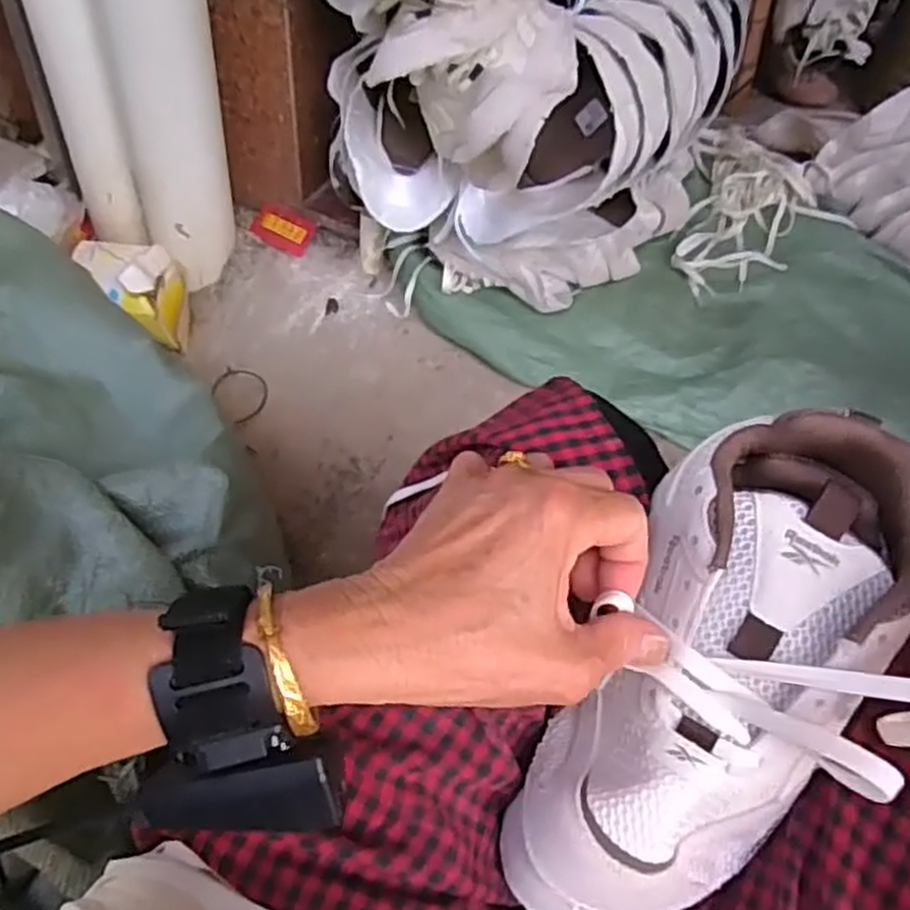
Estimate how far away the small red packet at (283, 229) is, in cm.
104.8
